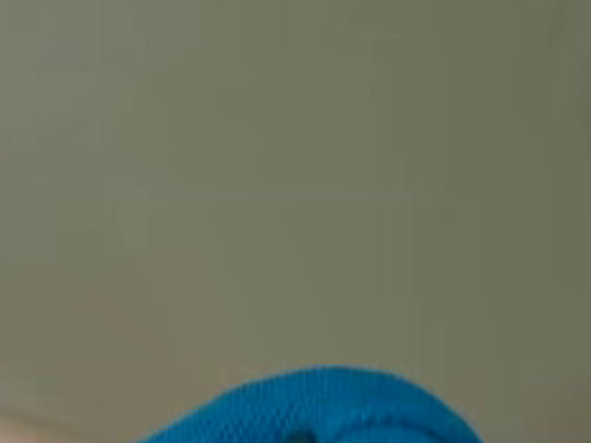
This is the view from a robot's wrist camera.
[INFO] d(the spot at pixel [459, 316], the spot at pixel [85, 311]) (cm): 23.4
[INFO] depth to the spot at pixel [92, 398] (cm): 59.2
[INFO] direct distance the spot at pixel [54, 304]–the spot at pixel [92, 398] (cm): 10.0
